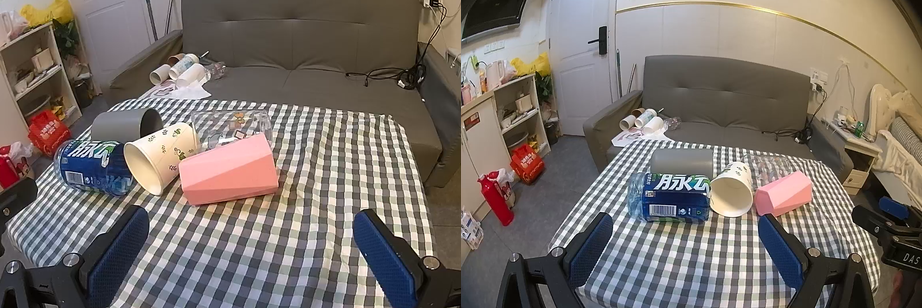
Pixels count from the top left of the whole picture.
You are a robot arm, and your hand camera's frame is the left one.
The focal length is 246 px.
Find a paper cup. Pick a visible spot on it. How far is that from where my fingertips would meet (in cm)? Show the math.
Where the fingertips would meet: at (254, 205), depth: about 12.9 cm
Paper cup: at (159, 155), depth: about 25.9 cm
Forward = object depth - fingertip depth = 25.9 - 12.9 = 13.0 cm
Right of the fingertips: about -10.4 cm
Down from the fingertips: about -1.7 cm
Straight-line distance = sqrt(forward^2 + right^2 + down^2) = sqrt(13.0^2 + (-10.4)^2 + (-1.7)^2) = 16.7 cm
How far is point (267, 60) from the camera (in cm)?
110.8
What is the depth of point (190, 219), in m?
0.251
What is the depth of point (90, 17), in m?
1.439
